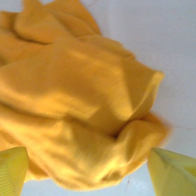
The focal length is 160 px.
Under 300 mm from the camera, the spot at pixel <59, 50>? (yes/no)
yes

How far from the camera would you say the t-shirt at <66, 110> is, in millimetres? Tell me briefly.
From where the picture was taken, the t-shirt at <66, 110> is about 107 mm away.

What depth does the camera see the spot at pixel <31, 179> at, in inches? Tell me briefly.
From where the picture was taken, the spot at pixel <31, 179> is about 7.5 in away.

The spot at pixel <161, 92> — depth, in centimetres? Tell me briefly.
The z-distance from the camera to the spot at pixel <161, 92> is 17.8 cm.

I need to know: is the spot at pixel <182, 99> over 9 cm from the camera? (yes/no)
yes

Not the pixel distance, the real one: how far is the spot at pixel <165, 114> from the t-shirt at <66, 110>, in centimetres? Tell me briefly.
The distance from the spot at pixel <165, 114> to the t-shirt at <66, 110> is 11.8 cm.

